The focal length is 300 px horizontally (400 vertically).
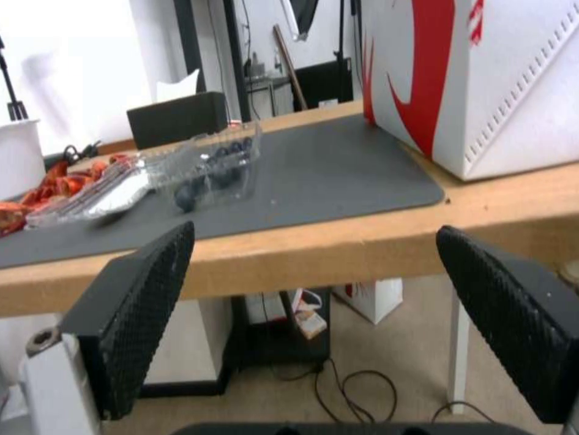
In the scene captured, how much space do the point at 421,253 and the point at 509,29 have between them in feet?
0.376

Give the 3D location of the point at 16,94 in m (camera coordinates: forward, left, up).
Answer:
(0.882, 0.814, 0.276)

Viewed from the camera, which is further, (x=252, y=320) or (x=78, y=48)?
(x=252, y=320)

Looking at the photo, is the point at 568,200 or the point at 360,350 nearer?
the point at 568,200

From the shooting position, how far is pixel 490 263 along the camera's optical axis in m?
0.092

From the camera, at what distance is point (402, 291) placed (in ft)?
4.481

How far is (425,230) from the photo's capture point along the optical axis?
0.552ft

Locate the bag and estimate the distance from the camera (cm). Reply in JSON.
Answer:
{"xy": [478, 77], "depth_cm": 18.3}

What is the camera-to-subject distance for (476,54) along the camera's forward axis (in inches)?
7.08

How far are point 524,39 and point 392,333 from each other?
1180 millimetres

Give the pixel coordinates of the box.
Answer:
(160, 175)

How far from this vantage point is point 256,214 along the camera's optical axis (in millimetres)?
236

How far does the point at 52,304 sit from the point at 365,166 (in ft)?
0.890

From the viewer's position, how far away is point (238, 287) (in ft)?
0.635

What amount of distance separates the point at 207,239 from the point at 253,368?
109.1 cm

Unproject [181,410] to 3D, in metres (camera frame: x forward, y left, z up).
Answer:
(1.113, 0.406, -0.545)

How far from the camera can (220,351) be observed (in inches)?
46.99

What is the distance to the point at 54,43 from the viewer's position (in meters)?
0.833

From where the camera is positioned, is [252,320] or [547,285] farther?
[252,320]
